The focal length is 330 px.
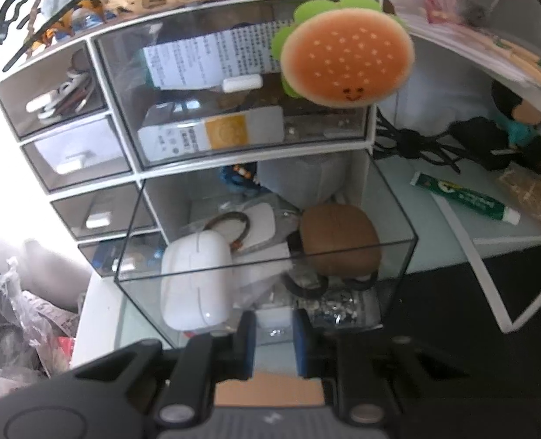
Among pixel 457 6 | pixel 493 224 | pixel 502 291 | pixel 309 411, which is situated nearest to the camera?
pixel 309 411

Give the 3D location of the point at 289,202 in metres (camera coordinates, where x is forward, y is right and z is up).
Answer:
(0.229, 0.014, 0.012)

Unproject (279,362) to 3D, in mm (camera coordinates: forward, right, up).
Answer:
(192, 6, -91)

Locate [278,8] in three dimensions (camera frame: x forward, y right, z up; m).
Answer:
(0.131, 0.003, 0.102)

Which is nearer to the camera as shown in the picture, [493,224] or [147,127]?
[147,127]

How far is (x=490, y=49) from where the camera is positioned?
0.144 meters

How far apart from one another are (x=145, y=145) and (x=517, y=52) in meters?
0.234

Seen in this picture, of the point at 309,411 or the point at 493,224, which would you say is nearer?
the point at 309,411

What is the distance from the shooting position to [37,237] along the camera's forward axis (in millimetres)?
423

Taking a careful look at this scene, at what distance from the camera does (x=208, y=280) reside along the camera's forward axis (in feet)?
0.495

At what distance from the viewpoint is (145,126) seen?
0.170 m

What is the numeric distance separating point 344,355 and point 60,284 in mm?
593

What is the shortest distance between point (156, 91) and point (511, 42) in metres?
0.227

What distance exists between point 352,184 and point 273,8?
0.420 ft

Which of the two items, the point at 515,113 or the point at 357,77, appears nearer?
the point at 357,77

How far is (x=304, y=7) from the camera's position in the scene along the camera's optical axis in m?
0.119

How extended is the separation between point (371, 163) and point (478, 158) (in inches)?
8.18

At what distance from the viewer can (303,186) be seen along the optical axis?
21.7cm

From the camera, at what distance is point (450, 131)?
35.1 centimetres

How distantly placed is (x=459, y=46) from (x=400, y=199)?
15.9cm

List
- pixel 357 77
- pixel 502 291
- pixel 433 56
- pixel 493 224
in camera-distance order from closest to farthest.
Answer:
pixel 357 77
pixel 502 291
pixel 493 224
pixel 433 56

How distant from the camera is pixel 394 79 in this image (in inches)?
5.16

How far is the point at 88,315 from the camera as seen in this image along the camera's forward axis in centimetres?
22.6
